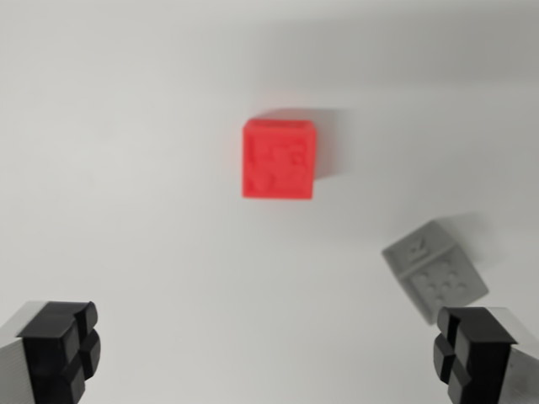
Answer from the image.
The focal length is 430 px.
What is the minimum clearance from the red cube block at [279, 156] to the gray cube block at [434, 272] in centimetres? around 9.5cm
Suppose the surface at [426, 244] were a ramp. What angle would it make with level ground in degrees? around 87 degrees
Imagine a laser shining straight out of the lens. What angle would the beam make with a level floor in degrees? around 73 degrees
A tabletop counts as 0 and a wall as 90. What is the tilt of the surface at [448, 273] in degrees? around 1 degree
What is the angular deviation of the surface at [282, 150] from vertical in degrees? around 89 degrees
